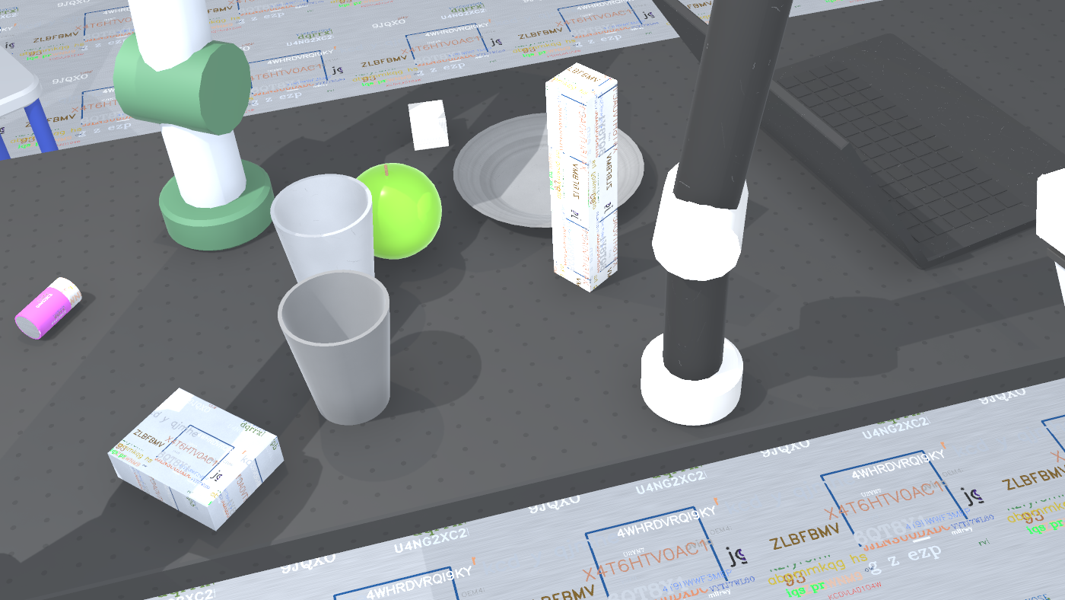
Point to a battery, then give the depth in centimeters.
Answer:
[48, 308], 98.0 centimeters

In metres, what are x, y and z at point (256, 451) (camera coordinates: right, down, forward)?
(-0.195, 0.107, 0.849)

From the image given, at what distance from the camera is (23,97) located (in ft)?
6.451

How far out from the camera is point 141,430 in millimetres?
869

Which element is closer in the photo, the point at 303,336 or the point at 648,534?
the point at 303,336

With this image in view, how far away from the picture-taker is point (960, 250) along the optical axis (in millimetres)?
1001

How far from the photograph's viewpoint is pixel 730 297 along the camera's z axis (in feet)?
3.228

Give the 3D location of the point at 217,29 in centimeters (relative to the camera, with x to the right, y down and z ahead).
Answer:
(-78.9, -67.6, 299.8)

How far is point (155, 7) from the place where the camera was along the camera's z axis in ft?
3.031

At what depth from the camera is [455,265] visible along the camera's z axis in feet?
3.378

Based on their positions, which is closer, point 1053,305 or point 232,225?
point 1053,305

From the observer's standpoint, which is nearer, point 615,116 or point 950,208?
point 615,116

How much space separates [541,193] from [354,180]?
0.205 meters

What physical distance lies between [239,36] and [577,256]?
2214mm

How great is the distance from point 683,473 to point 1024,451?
54.1 centimetres

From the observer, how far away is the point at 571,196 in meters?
0.941

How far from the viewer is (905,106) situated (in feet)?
3.772

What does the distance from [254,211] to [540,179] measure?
259mm
